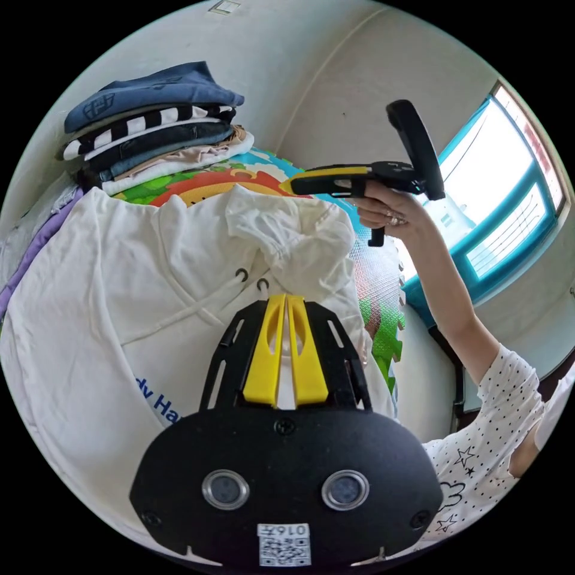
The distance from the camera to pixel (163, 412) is 111 mm.
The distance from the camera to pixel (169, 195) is 256 mm.
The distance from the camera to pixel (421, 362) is 1362 mm.
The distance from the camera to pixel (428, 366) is 1376 mm.
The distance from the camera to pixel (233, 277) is 204 mm.
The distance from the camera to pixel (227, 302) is 186 mm.
